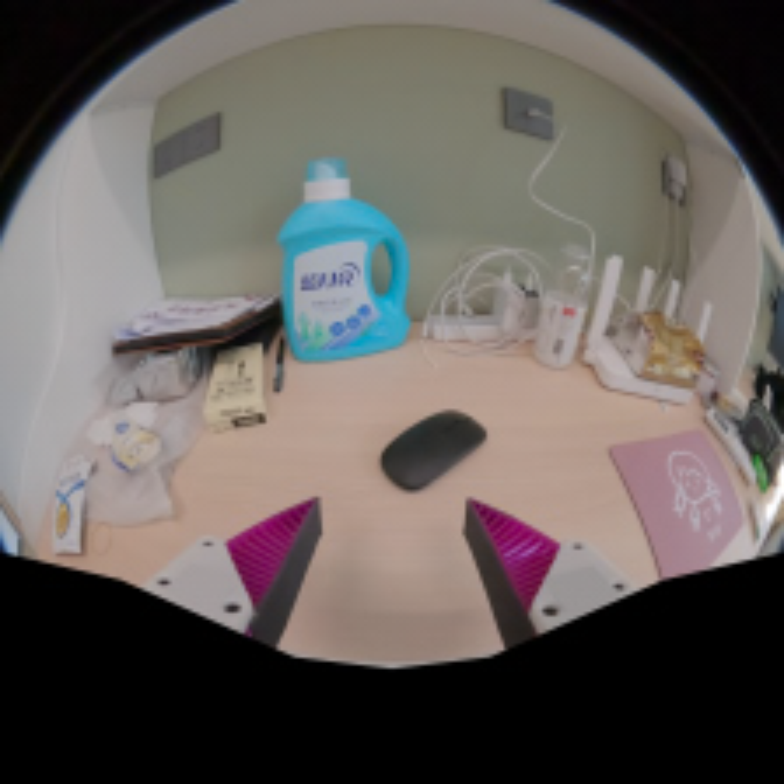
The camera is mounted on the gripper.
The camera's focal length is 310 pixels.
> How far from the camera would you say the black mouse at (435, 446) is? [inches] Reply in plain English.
From where the picture was taken, the black mouse at (435, 446) is about 11 inches away.
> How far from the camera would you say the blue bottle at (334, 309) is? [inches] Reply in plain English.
From where the picture was taken, the blue bottle at (334, 309) is about 15 inches away.
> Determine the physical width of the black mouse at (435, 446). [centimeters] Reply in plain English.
To fit around the black mouse at (435, 446), the fingers should spread 5 centimeters.
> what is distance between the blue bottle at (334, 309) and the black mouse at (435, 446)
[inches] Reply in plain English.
Between the blue bottle at (334, 309) and the black mouse at (435, 446), the distance is 9 inches.
